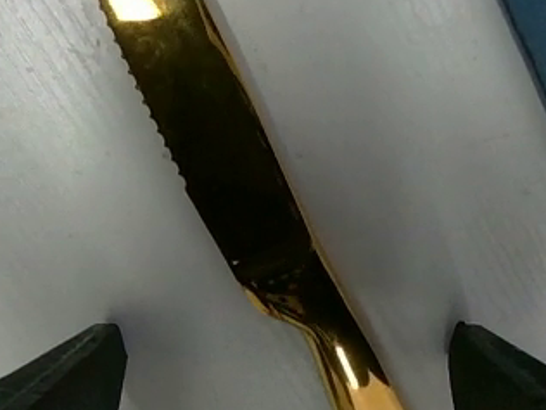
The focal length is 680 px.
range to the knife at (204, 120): 12.7 centimetres
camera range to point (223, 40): 12.4 centimetres
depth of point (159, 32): 12.2 centimetres
